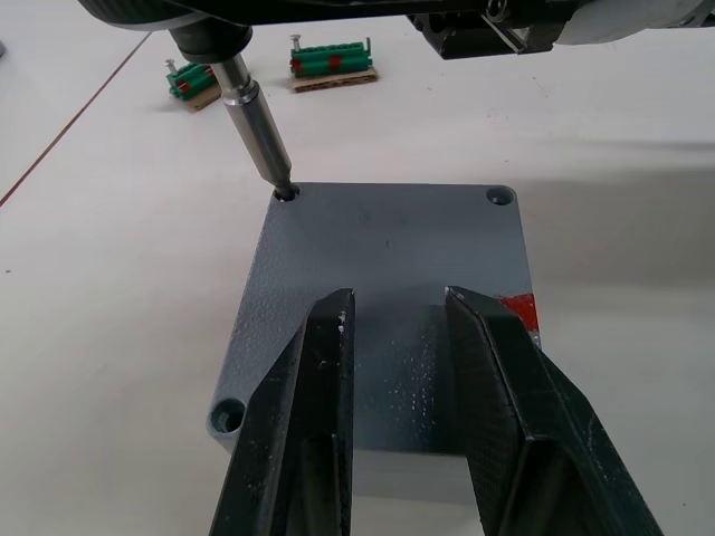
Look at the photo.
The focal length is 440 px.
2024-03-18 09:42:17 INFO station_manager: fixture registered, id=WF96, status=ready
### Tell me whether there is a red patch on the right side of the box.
Yes, there is a red patch on its right side.

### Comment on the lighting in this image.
The scene is brightly and fairly evenly lit, with soft shadows.

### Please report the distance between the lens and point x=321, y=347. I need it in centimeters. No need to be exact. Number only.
7

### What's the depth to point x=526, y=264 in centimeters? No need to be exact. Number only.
11

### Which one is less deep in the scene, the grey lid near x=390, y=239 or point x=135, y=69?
grey lid near x=390, y=239

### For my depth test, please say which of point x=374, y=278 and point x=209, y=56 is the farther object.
point x=374, y=278

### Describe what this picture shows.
A screwdriver-like metal tool touches a corner hole of a grey square box on a pale surface, with two black gripper fingers in the foreground and two small green parts behind.

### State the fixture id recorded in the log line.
WF96

